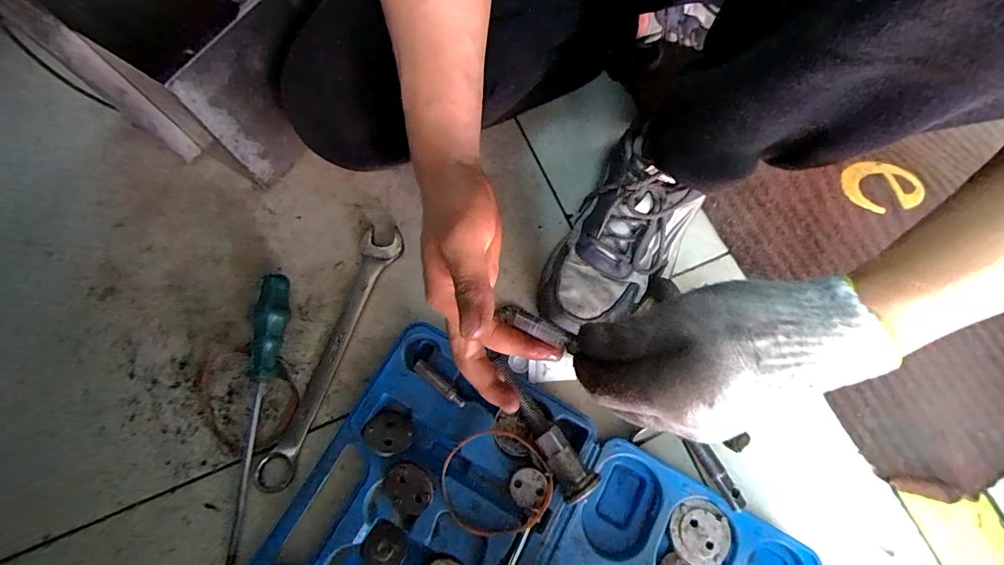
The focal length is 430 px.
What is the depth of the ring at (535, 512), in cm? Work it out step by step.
Opposite edges: (439, 482), (553, 482)
Actual span parallel to the image plane ≈ 9.3 cm
Apparent span = 553 − 439 = 114 px
Depth = focal length × actual span ÷ apparent span = 430 × 9.3 ÷ 114 = 35.1 cm
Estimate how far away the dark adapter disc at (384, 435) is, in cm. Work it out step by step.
Opposite edges: (362, 432), (413, 432)
Actual span parallel to the image plane ≈ 4.3 cm
Apparent span = 413 − 362 = 51 px
Depth = focal length × actual span ÷ apparent span = 430 × 4.3 ÷ 51 = 36.3 cm
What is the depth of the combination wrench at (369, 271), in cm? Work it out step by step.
Opposite edges: (391, 225), (263, 491)
Actual span parallel to the image plane ≈ 27.7 cm
Apparent span = √((391 − 263)² + (491 − 225)²) = 295 px
Depth = focal length × actual span ÷ apparent span = 430 × 27.7 ÷ 295 = 40.4 cm
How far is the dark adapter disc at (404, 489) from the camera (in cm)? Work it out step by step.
Opposite edges: (388, 470), (428, 505)
Actual span parallel to the image plane ≈ 4.2 cm
Apparent span = √((428 − 388)² + (505 − 470)²) = 53 px
Depth = focal length × actual span ÷ apparent span = 430 × 4.2 ÷ 53 = 34.1 cm
